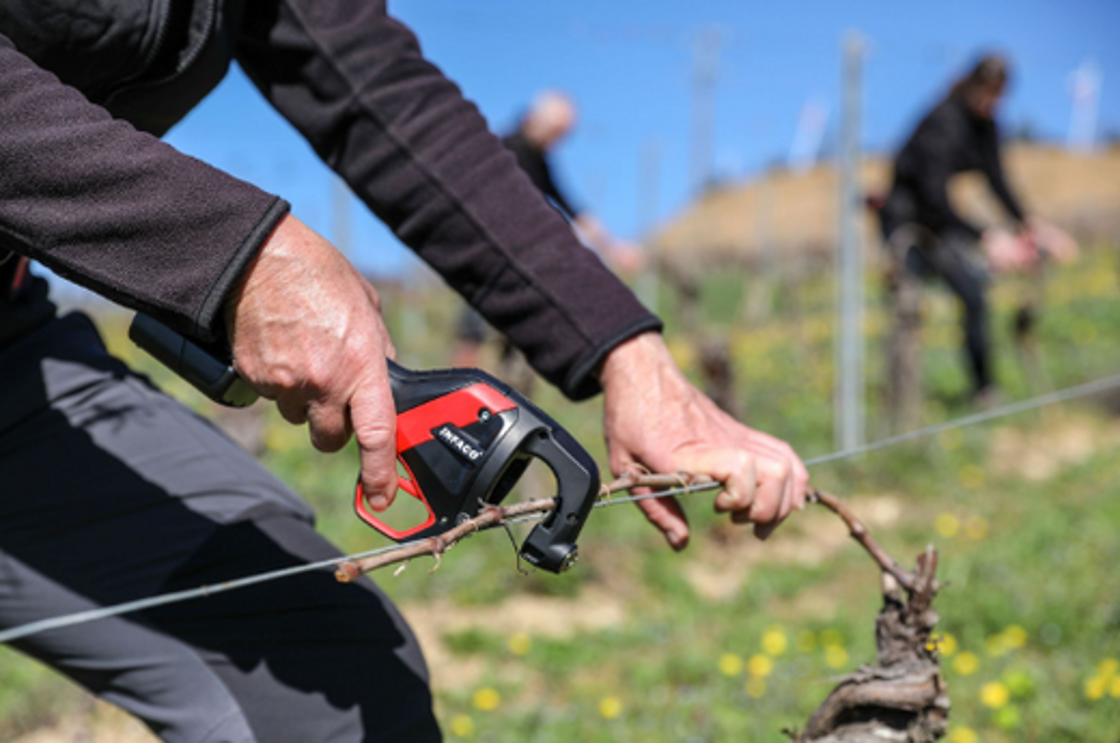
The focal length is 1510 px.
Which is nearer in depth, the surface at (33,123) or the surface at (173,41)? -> The surface at (33,123)
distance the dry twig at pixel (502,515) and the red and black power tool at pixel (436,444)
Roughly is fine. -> 58 mm
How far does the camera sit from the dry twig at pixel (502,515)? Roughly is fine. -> 894 mm
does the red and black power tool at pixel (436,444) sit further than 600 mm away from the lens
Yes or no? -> Yes
